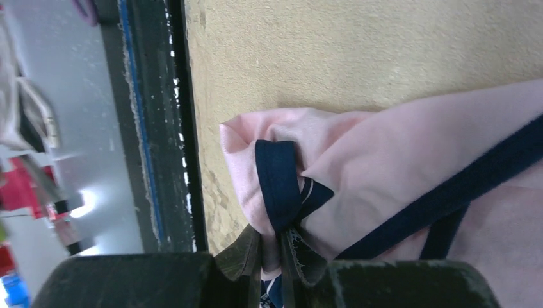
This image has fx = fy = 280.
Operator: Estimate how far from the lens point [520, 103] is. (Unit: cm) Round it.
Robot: Close to 7 centimetres.
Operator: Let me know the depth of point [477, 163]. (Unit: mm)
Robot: Approximately 83 millimetres.
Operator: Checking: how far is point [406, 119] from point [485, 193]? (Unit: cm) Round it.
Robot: Looks like 3 centimetres.
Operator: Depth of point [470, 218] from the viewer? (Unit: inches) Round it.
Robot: Roughly 4 inches from the viewpoint.
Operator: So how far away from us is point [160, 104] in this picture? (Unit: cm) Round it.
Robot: I'd say 21 centimetres.
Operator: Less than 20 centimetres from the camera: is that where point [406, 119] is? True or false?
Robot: true
